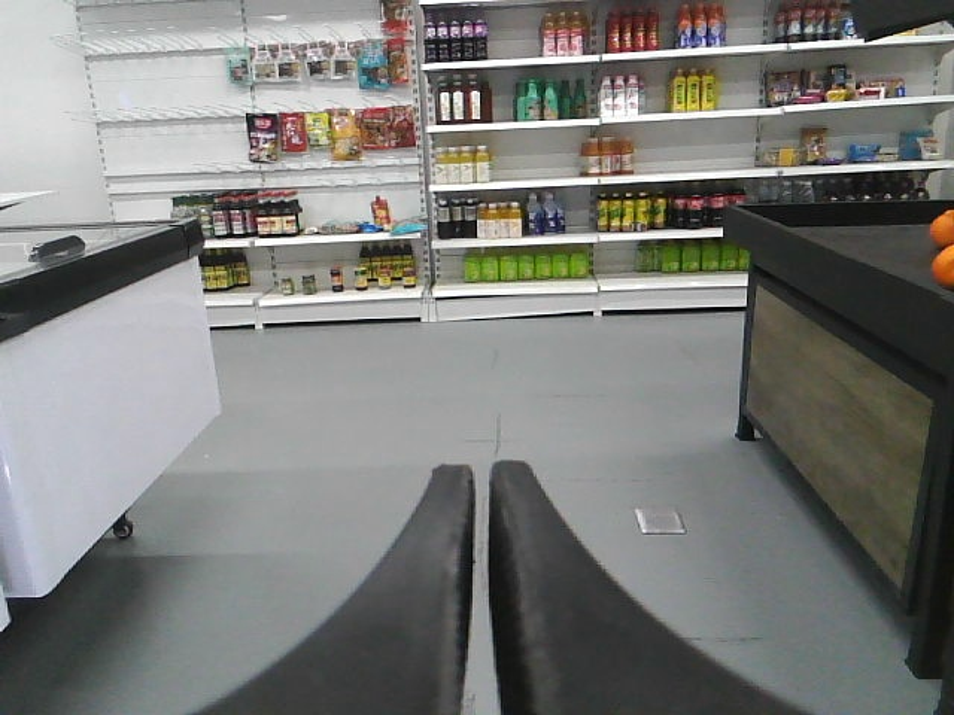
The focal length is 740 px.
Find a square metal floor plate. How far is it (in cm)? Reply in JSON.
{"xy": [653, 520], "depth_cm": 193.7}
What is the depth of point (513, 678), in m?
0.08
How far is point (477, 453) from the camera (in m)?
2.36
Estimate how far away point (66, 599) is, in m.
1.73
